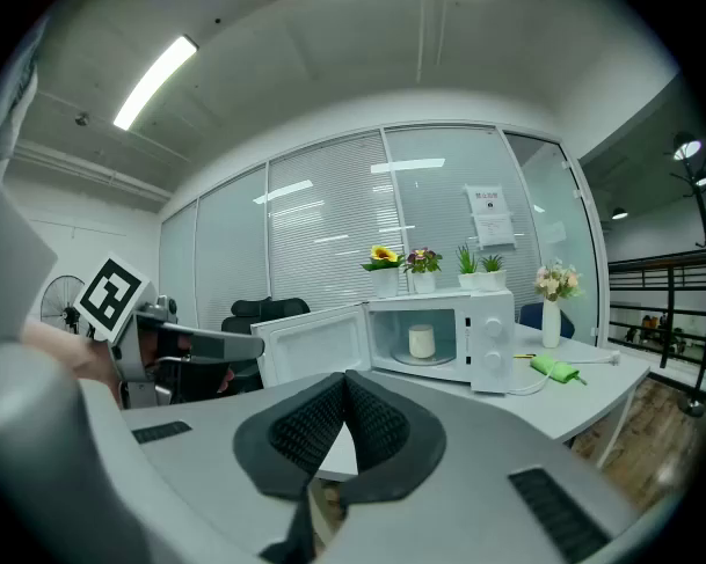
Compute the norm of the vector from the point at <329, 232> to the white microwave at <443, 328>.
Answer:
100.6 cm.
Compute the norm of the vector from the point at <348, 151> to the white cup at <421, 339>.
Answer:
155.3 cm.
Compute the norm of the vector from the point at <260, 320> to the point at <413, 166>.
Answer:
160.1 cm.
